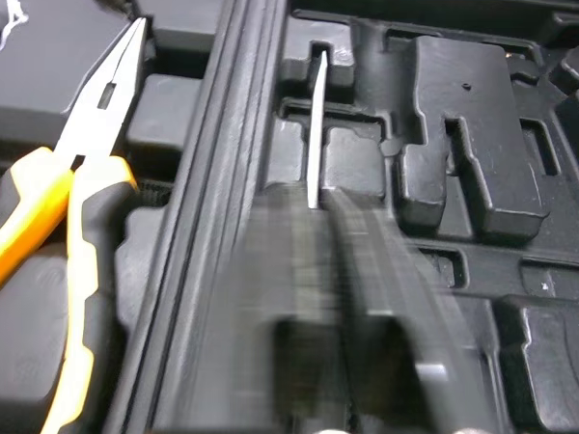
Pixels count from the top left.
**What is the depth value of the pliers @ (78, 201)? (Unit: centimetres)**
9.8 cm

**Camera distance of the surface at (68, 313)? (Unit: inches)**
3.4 in

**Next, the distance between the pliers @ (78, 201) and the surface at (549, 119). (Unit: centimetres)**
18.0 cm

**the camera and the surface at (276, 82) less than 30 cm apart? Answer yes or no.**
yes

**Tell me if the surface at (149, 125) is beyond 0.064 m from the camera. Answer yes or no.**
yes

